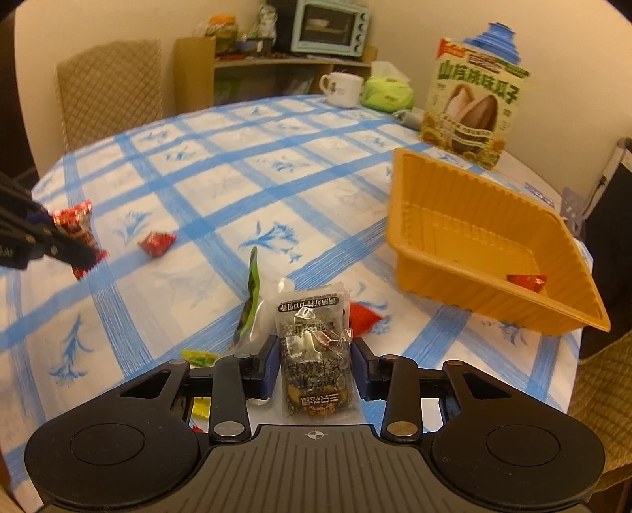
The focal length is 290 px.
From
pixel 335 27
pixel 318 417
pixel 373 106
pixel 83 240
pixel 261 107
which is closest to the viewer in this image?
pixel 318 417

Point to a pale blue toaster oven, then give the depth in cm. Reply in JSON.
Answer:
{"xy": [330, 27], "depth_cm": 106.8}

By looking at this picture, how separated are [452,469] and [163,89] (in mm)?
1521

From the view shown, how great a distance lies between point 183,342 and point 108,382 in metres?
0.070

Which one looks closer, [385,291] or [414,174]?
[385,291]

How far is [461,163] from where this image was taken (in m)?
0.545

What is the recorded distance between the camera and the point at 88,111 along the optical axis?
71.5 centimetres

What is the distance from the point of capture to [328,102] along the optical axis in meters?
0.671

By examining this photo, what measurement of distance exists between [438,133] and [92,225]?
2.141 ft

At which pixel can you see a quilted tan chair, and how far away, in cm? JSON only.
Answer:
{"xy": [110, 91], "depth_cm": 73.9}

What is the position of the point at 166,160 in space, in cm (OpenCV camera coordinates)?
(-22.6, -17.1, 38.3)

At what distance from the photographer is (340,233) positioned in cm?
31.5

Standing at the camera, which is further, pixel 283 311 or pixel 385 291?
pixel 385 291

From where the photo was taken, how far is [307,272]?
0.270m

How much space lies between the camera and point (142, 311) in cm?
21.4

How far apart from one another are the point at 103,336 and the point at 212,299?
10.2 cm

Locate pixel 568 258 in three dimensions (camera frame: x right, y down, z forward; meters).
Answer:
(0.331, -0.019, 0.281)

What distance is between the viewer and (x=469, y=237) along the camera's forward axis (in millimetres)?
352

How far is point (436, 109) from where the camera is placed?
517 millimetres
